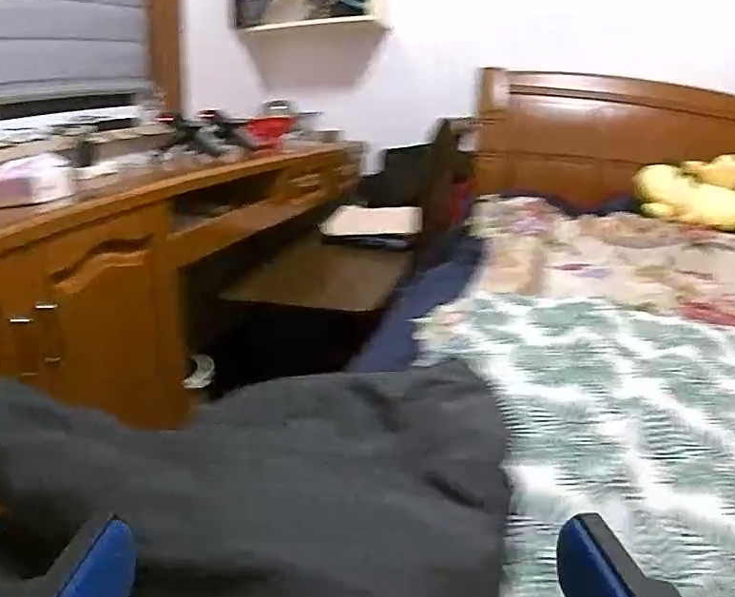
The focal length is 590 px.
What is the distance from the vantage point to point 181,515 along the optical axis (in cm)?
21.2

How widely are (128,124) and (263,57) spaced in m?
0.822

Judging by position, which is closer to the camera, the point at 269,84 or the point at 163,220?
the point at 163,220

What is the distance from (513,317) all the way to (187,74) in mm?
1302

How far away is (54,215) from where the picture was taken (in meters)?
0.755

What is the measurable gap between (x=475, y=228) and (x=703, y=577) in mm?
1210

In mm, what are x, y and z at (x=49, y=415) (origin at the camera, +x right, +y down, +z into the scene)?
(-137, 47, 223)

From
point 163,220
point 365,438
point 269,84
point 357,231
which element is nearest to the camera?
point 365,438

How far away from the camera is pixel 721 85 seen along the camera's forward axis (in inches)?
65.39

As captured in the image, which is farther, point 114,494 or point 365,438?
point 365,438

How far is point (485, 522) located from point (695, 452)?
1.244ft

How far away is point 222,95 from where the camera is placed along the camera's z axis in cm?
190.1

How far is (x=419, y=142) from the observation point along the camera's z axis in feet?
6.654

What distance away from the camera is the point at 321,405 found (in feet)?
1.352

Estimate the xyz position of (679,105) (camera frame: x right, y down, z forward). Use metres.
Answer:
(1.022, -0.666, 1.680)

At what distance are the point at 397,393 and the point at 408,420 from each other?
0.98 inches

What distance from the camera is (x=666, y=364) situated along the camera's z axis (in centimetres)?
78.8

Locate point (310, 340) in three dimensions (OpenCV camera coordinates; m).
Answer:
(-0.129, 0.095, 1.324)

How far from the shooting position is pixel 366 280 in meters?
1.373

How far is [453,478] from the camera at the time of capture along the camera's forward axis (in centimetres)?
35.4

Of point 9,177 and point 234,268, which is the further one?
point 234,268

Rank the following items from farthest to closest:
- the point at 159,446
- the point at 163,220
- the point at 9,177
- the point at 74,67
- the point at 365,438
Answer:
the point at 74,67 > the point at 163,220 > the point at 9,177 > the point at 365,438 > the point at 159,446

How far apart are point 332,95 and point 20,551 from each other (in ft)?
6.677
